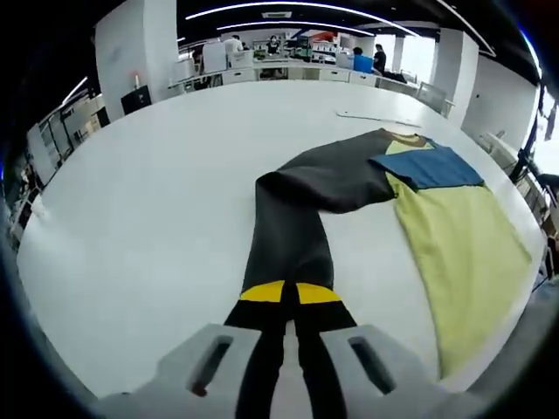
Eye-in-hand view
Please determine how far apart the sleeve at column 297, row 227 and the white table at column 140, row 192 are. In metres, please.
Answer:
0.262 meters.
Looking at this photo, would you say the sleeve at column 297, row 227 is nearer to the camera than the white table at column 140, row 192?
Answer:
Yes.
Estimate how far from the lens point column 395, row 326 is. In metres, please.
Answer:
0.112 meters.
